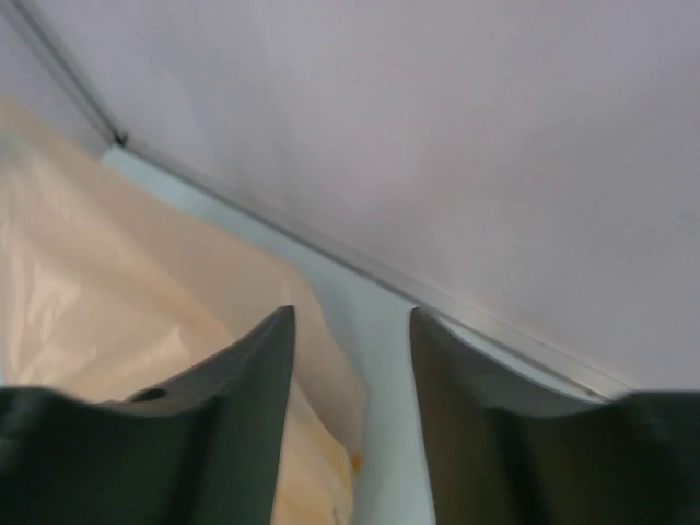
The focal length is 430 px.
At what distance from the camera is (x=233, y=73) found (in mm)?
394

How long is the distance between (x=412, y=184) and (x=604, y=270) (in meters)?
0.17

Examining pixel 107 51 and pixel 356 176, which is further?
pixel 107 51

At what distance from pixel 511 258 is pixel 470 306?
0.391ft

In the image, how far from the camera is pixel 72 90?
2.078ft

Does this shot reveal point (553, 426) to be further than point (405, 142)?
No

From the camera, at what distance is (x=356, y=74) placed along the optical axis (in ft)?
1.03

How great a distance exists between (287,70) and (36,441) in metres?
0.36

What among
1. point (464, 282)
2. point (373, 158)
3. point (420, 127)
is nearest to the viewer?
point (420, 127)

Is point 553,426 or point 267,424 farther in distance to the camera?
point 267,424

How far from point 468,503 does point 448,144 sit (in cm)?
27.5

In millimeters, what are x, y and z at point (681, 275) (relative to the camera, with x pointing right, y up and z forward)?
(227, -10, 286)

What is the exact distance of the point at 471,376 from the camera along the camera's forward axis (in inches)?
3.34

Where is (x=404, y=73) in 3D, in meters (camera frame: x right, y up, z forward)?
(0.035, 0.128, 0.288)

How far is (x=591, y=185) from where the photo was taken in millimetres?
272

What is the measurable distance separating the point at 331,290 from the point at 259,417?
0.42 meters

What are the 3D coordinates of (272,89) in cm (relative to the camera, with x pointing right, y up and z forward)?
(-7.1, 15.4, 37.9)

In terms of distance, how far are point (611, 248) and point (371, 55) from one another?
0.22 m

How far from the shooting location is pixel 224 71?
1.308ft

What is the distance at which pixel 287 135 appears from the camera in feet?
1.39

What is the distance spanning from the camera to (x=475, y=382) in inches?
3.23

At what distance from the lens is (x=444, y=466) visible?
3.80 inches

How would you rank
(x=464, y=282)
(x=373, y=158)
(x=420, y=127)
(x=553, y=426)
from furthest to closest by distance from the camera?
(x=464, y=282) → (x=373, y=158) → (x=420, y=127) → (x=553, y=426)
